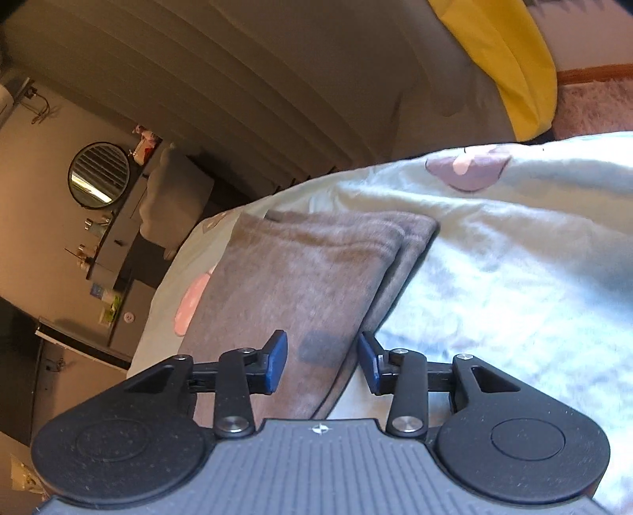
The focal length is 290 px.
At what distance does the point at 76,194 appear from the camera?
1.33 meters

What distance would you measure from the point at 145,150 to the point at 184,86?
0.74 meters

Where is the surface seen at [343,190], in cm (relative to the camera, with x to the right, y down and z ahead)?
(2.0, -7.6, 27.8)

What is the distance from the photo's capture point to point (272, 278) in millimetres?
250

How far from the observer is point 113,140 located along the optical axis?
1480 mm

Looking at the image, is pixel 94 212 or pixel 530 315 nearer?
pixel 530 315

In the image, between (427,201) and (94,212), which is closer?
(427,201)

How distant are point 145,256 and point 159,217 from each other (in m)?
0.32

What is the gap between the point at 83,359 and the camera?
4.651 ft

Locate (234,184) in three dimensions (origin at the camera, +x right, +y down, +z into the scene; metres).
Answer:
(-0.521, -0.504, 1.659)

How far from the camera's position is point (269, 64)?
0.75 m

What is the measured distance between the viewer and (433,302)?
0.15 metres

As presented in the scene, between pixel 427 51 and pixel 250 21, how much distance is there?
490 millimetres

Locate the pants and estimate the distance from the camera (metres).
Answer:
(301,273), 0.225 metres

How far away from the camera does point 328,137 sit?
39.58 inches

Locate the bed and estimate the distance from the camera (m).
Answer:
(514, 254), 0.128 m

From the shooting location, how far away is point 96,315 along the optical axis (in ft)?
4.73

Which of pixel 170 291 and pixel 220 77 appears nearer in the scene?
pixel 170 291

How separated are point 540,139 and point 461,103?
223 mm
